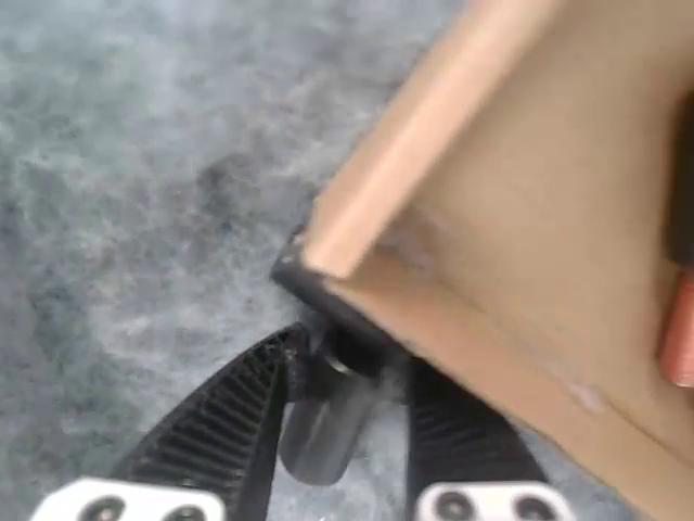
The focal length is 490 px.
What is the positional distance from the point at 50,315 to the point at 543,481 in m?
0.11

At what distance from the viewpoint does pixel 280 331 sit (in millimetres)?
121

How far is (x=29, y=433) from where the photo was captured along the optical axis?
0.413 ft

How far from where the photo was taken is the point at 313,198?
4.41 inches

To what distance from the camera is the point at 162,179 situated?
109 millimetres

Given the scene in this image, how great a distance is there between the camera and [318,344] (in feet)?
0.37

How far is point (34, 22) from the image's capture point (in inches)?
3.79

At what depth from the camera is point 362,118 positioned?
10.7cm

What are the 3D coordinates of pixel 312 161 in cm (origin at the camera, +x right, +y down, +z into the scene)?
(-1.0, -2.2, 10.9)

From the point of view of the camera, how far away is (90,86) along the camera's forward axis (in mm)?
102

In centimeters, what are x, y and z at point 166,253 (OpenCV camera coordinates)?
(-4.4, -0.2, 11.3)

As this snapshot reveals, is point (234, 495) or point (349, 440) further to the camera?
point (349, 440)

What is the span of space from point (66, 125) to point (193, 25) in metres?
0.04

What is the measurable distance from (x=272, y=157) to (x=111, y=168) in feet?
0.12

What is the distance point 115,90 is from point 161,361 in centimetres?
6.3

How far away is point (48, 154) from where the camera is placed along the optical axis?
0.11 metres

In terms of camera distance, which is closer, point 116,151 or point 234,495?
point 234,495

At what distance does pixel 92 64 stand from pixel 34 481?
0.11m

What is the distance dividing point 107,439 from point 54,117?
79mm

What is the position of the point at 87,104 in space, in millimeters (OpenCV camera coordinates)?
(-57, -33, 103)
